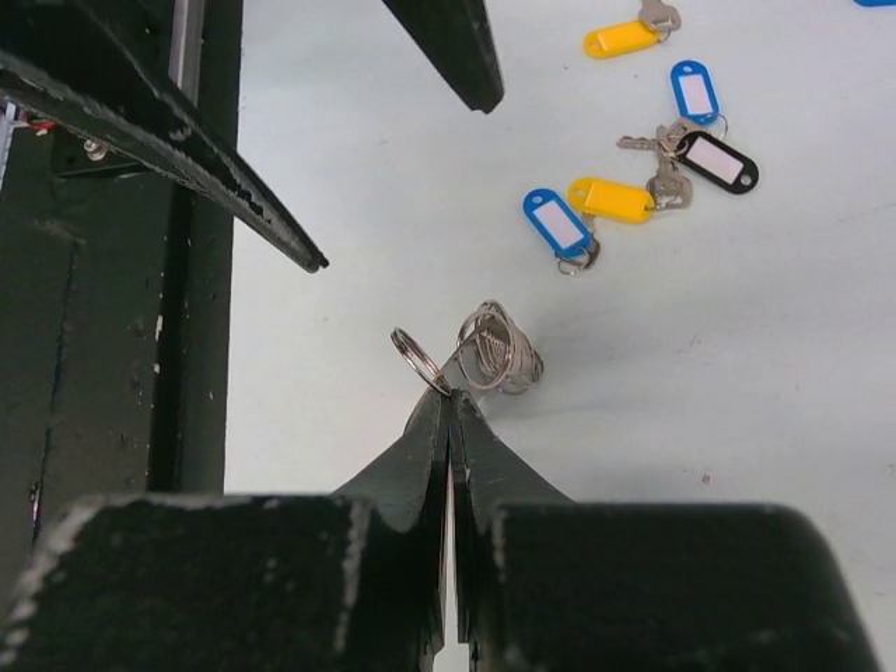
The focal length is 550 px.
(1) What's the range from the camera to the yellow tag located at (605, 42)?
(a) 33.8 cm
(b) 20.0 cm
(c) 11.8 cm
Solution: a
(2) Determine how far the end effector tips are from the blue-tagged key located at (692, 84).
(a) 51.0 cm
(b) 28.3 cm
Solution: b
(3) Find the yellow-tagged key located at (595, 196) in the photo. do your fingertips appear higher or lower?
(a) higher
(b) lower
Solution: b
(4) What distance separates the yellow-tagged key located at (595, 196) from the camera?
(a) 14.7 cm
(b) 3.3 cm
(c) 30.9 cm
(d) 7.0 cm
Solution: c
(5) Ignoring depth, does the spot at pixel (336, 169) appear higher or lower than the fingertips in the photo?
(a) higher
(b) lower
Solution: a
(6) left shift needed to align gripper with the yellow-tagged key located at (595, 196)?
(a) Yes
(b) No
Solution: b
